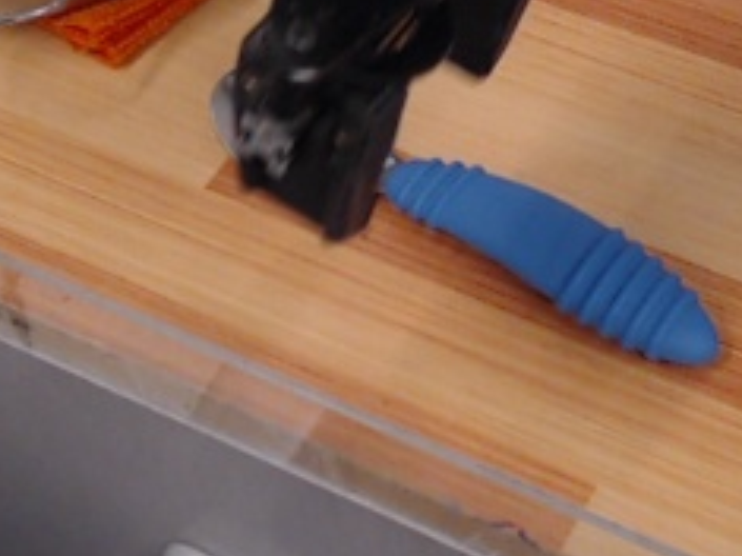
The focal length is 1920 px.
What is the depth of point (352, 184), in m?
0.347
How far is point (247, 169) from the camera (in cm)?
36.5
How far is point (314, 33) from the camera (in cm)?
32.0
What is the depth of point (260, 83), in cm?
34.0
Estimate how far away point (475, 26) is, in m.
0.404
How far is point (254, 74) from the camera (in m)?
0.339
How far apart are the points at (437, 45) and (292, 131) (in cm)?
8.8
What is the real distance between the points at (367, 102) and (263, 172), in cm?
4.7
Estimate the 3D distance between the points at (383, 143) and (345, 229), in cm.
2.6
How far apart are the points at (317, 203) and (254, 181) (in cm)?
1.4
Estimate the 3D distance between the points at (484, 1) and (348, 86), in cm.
7.1
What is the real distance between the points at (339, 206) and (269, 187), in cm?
2.4
